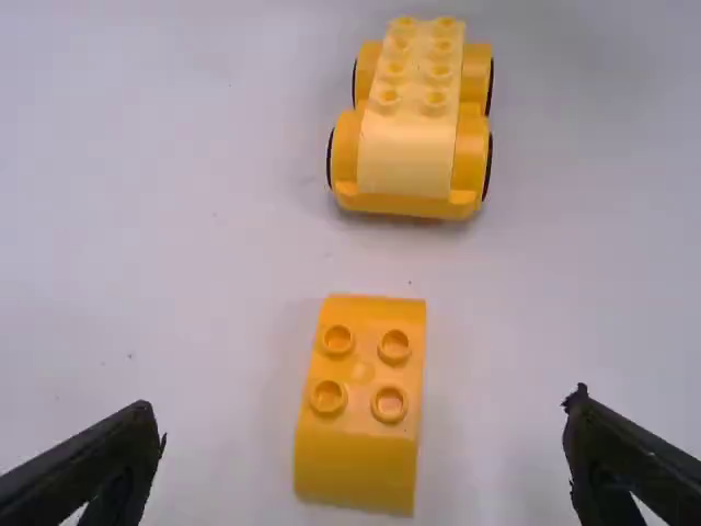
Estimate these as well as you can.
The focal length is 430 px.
fingers -> the yellow wheeled car: lateral, vertical, depth?

right 1.5 centimetres, up 4.4 centimetres and forward 7.5 centimetres

What translation, sideways and vertical only, points the jaws at the loose yellow block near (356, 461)?

left 0.1 centimetres and down 1.9 centimetres

The loose yellow block — how far ahead of the fingertips along the approach axis?

0.5 centimetres

